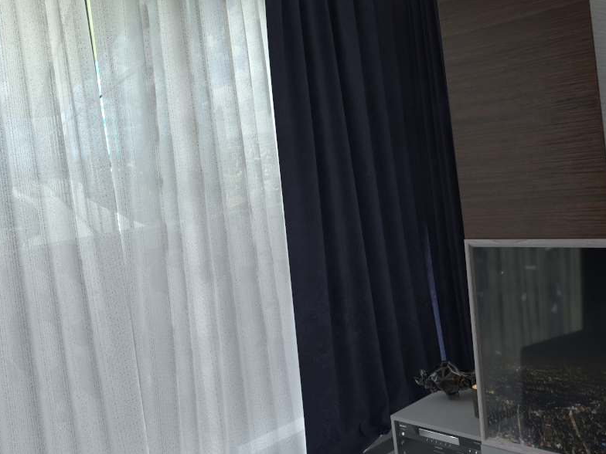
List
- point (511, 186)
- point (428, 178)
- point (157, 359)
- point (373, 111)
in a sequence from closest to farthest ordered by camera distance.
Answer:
1. point (511, 186)
2. point (157, 359)
3. point (373, 111)
4. point (428, 178)

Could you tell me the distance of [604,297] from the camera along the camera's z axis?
207 cm

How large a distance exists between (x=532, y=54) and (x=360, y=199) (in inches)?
70.5

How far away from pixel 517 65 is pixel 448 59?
251 mm

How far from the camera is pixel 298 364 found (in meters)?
3.49

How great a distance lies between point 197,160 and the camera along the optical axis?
9.85 ft

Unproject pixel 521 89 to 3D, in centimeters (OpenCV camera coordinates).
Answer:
(68, -43, 216)

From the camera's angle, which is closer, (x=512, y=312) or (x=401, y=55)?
(x=512, y=312)

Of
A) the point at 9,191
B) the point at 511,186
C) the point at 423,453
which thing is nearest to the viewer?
the point at 511,186

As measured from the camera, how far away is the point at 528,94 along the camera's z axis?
2144 millimetres

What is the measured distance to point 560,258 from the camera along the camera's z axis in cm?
215

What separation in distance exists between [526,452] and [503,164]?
93 centimetres

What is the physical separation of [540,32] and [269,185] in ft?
5.31

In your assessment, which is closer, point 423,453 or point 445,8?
point 445,8

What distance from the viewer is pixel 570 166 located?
2092 millimetres

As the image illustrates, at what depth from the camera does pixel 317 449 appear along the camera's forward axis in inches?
141

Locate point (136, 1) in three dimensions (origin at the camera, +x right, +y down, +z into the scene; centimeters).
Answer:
(-70, -95, 279)

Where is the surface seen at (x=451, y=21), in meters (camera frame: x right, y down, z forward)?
(0.50, -0.69, 2.29)

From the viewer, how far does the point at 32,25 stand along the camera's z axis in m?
2.51

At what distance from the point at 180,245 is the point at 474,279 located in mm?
1269

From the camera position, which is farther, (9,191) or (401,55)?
(401,55)

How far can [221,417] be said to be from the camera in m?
3.09

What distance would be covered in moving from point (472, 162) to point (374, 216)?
151cm
